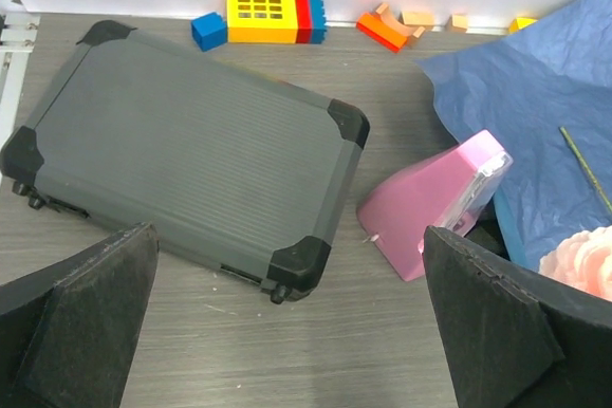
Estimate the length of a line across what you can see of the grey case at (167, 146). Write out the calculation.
True size ≈ 32.4 cm
Edges: (43, 98), (340, 214)
Size in the image = √((340 − 43)² + (214 − 98)²) = 319 px
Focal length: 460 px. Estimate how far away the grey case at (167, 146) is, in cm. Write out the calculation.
Distance = focal length × true size / size in the image = 460 × 32.4 / 319 = 46.7 cm
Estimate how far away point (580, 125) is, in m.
0.66
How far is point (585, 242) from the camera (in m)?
0.16
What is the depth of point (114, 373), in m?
0.12
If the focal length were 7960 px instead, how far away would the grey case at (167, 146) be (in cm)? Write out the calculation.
Distance = focal length × true size / size in the image = 7960 × 32.4 / 319 = 808.5 cm
